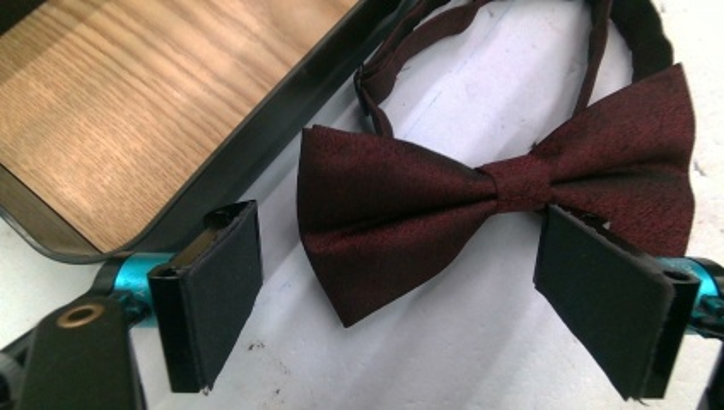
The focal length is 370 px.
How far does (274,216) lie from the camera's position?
4.87 inches

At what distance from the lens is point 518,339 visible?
4.59 inches

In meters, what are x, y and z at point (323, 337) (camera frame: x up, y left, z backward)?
(-0.041, 0.012, -0.115)

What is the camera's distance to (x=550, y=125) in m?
0.135

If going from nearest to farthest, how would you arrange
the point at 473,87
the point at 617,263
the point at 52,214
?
the point at 617,263 → the point at 52,214 → the point at 473,87

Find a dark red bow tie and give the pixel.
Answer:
(502, 205)

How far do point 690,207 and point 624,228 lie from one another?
1.09 inches

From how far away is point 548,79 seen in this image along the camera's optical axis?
0.459 ft

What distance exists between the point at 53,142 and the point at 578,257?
152 mm

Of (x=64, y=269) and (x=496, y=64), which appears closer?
(x=64, y=269)

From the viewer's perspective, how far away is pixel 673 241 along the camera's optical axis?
0.113 m

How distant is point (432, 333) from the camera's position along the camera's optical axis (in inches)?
4.58

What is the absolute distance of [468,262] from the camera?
0.401ft

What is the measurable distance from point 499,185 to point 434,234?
2.2 cm

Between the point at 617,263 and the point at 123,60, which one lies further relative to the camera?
the point at 123,60

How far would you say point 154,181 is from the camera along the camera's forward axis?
0.376 feet

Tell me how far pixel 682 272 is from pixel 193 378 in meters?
0.085

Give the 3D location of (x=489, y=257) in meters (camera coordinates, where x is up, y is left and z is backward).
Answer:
(-0.017, -0.042, -0.123)

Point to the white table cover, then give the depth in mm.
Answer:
(444, 359), 114 mm
